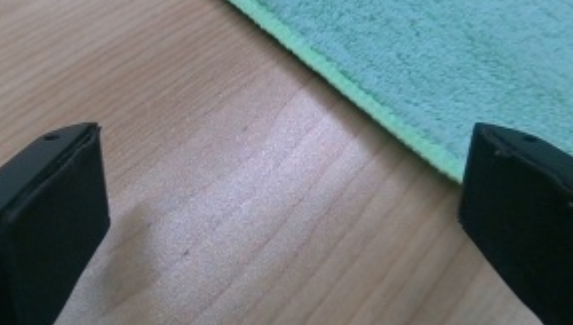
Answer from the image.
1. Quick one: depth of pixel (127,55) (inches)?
5.3 inches.
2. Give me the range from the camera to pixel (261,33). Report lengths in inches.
5.7 inches.
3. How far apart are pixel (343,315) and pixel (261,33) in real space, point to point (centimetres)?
9.1 centimetres.
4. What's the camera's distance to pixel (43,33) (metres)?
0.135 metres.
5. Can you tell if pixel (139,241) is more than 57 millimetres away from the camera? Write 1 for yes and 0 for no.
1
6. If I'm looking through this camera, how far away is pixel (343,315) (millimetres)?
111 millimetres.
